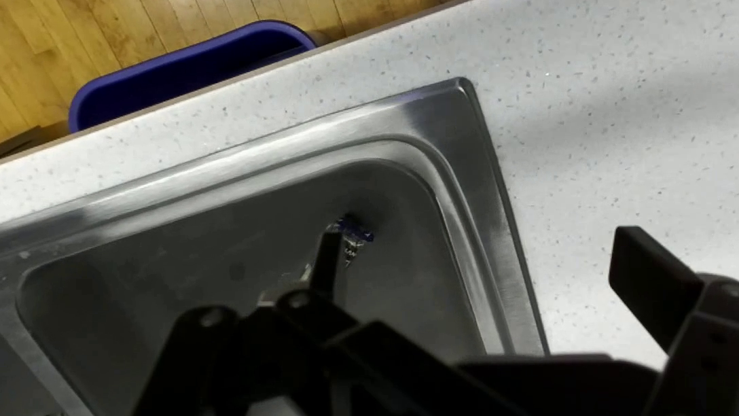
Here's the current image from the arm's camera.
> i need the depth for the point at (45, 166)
Around 0.343 m
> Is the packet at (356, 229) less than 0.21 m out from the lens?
Nope
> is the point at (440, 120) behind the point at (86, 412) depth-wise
Nope
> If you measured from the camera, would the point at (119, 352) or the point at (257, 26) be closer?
The point at (119, 352)
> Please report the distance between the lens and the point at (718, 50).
Around 0.307 m
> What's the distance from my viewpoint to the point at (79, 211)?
Around 0.354 m
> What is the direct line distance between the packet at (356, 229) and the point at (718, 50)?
Around 0.329 m
